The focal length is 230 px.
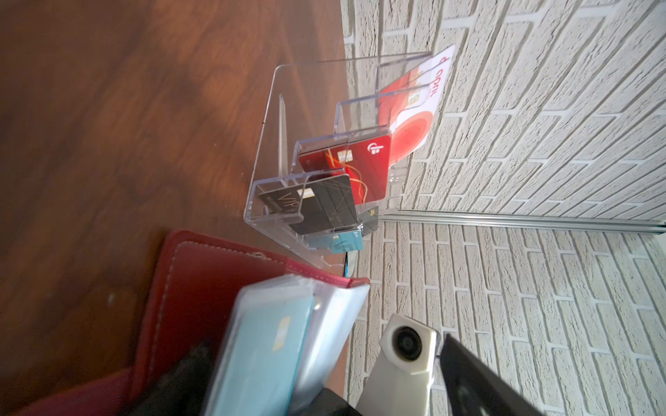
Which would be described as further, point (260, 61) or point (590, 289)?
point (590, 289)

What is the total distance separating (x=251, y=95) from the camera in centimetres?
13.5

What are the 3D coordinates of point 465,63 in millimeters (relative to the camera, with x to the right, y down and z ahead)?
(257, -266, 432)

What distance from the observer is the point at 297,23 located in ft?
0.65

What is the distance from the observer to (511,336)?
0.69 meters

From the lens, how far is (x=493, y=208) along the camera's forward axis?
81.4 centimetres

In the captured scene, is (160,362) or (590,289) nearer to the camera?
(160,362)

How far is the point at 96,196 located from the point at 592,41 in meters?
0.63

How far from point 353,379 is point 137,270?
78.5 centimetres

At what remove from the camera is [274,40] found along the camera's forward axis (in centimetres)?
15.9

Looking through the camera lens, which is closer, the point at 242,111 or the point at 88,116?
the point at 88,116

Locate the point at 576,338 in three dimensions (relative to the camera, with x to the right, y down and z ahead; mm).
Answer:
(714, 325, 664)

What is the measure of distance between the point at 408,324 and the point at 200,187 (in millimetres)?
162

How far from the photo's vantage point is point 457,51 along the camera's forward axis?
1.373 feet

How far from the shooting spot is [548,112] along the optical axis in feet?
1.60

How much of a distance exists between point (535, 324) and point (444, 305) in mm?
252

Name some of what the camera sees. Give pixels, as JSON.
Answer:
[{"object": "acrylic card stand", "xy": [267, 144]}]

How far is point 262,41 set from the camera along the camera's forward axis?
142mm
